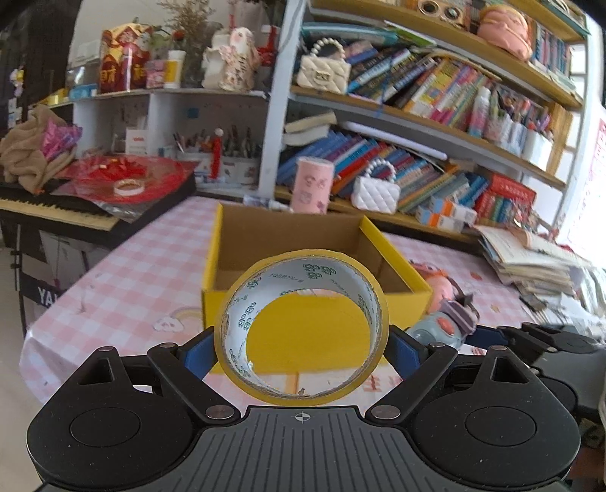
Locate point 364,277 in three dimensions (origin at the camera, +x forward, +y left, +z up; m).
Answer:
(0.130, -0.028, -0.007)

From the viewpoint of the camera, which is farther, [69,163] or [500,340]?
[69,163]

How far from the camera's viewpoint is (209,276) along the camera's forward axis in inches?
9.91

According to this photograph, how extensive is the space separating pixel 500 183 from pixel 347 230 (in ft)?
2.180

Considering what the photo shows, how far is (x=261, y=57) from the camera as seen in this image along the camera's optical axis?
61.8 cm

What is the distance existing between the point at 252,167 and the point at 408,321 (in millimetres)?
721

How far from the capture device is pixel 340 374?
0.317 m

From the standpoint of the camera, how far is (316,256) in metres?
0.141

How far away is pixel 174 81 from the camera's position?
65.1 centimetres

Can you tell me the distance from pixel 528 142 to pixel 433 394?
86.7cm

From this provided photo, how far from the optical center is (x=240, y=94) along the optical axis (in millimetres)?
642

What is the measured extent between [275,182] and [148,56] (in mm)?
632

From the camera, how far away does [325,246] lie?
47.1cm

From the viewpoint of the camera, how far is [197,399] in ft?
0.208

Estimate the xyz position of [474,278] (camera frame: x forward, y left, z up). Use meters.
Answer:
(0.609, -0.420, -0.042)

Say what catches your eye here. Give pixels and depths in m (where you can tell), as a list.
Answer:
- yellow cardboard box (242, 235): 0.433 m
- keyboard (49, 208)

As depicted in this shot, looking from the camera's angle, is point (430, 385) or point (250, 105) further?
point (250, 105)
